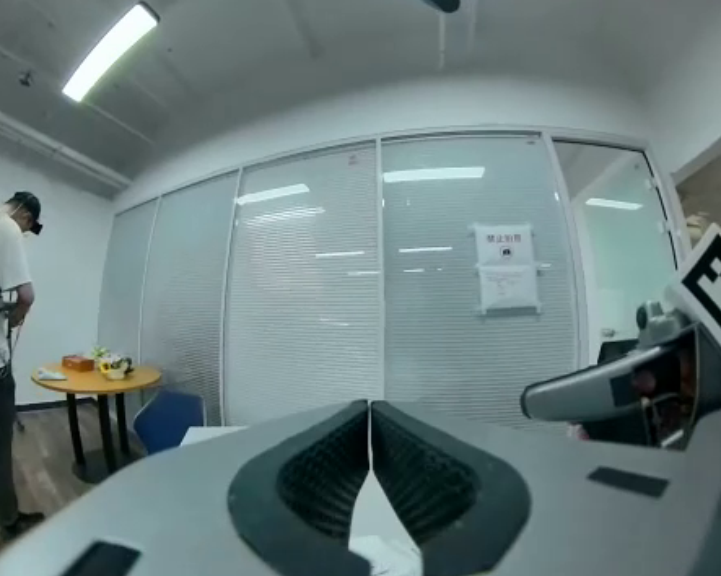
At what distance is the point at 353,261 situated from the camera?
1479mm

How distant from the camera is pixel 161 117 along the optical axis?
2.373 meters

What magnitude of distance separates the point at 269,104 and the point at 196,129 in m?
1.025

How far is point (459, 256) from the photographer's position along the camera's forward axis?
4.373 feet

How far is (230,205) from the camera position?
5.972 feet

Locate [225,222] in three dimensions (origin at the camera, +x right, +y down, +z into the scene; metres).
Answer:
(-1.092, -0.524, 1.809)

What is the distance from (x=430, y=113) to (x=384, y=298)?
54.41 inches

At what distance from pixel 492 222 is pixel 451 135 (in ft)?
2.220

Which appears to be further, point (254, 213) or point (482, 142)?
point (254, 213)

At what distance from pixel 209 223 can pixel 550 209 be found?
2.530 metres

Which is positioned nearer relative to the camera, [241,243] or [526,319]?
[526,319]

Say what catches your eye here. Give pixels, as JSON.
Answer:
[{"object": "pack", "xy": [389, 570]}]

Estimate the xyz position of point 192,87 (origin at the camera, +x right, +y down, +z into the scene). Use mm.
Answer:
(-2015, -2359, 2076)

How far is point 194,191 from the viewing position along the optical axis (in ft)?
6.554

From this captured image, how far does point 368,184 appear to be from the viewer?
1.523 metres

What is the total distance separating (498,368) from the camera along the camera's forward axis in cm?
120.9

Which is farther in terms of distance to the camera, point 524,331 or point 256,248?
point 256,248

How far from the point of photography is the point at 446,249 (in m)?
1.356
